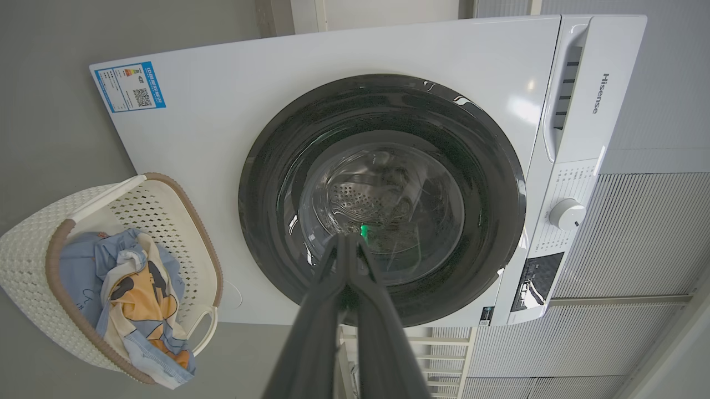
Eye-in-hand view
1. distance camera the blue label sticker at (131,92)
around 41.1 centimeters
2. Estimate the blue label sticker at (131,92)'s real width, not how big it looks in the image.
around 6.6 centimeters
